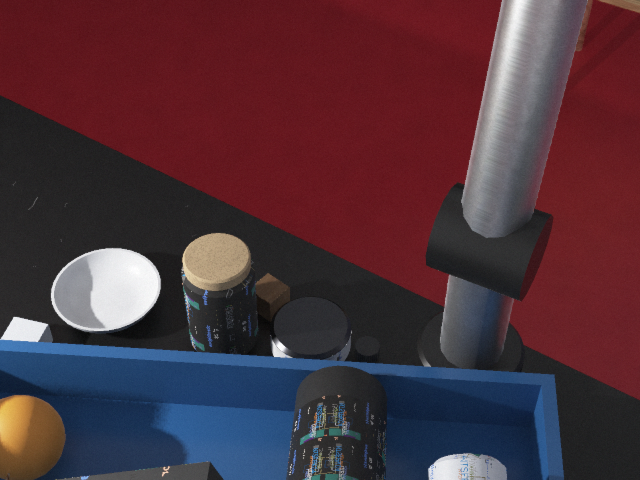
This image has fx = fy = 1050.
The z-distance from the camera to the cube at pixel (271, 295) is 1.130 metres.
For the jar at pixel (220, 294) versus the spot at pixel (394, 68), closer to the camera is the jar at pixel (220, 294).
The distance from the camera to the bowl at pixel (106, 290) comes out to 1.171 metres.
Between the spot at pixel (601, 335) and the can at pixel (311, 330), the greater distance from the camera belongs to the spot at pixel (601, 335).
The bowl at pixel (106, 290) lies at a distance from the jar at pixel (220, 294) of about 0.201 metres.
Between the spot at pixel (439, 368) and the spot at pixel (94, 138), the object deeper in the scene is the spot at pixel (94, 138).
Measured point to point, the cube at pixel (271, 295) and the spot at pixel (62, 328) are 0.229 metres apart.
